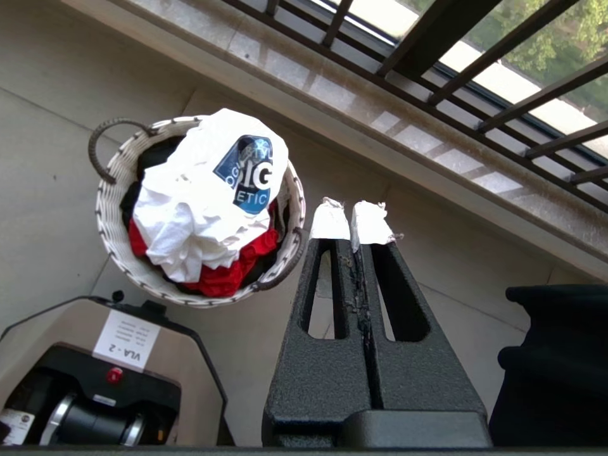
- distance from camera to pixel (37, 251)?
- Depth: 109.3 centimeters.
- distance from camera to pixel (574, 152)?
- Depth: 93.3 centimeters.
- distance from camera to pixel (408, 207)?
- Depth: 127.3 centimeters.
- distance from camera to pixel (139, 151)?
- Depth: 81.8 centimeters.
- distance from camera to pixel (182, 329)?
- Depth: 89.2 centimeters.
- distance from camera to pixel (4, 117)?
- Depth: 109.0 centimeters.
